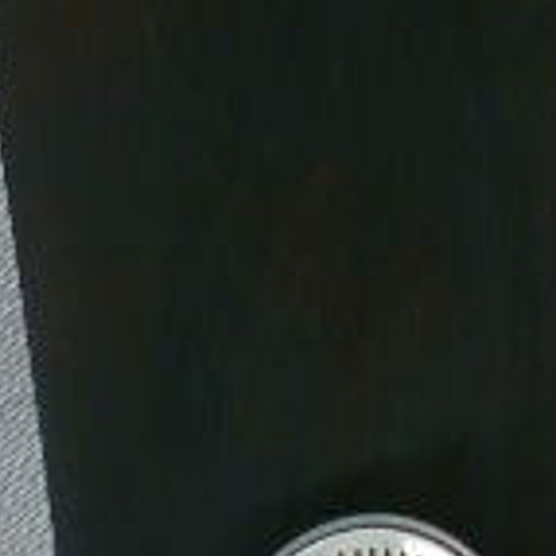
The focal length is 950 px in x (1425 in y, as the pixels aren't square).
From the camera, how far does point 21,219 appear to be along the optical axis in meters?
0.374

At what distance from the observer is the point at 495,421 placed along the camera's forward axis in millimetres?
386

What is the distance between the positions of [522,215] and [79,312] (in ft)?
0.586

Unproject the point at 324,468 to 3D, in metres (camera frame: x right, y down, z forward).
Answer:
(0.019, 0.051, 0.381)

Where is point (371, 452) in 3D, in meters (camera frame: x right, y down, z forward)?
(0.037, 0.047, 0.382)

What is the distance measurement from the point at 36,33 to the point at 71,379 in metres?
0.091

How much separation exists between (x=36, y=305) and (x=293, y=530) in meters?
0.118

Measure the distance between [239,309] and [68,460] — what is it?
0.079 metres

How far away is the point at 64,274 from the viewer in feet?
1.231

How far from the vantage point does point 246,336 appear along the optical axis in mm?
380

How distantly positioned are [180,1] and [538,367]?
0.566ft

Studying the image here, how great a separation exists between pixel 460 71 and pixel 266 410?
0.389 feet

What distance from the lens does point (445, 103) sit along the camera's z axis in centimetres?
38.6

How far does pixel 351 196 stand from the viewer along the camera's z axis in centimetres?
38.3

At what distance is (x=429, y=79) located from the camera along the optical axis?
0.386m

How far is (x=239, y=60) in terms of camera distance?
1.249 ft

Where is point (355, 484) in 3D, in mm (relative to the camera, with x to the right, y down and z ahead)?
(31, 55, 382)

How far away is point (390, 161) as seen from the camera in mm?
384
